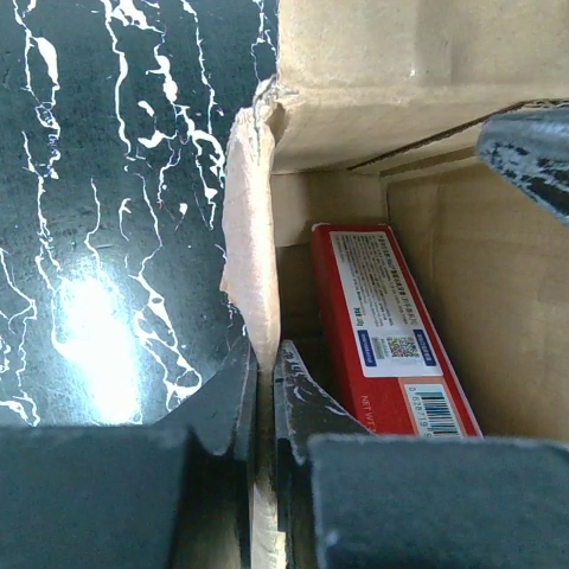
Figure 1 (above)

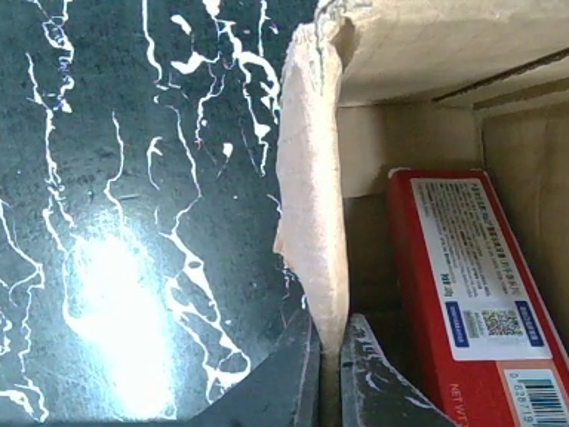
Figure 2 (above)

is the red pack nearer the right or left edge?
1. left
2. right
2
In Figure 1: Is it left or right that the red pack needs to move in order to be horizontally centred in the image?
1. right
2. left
2
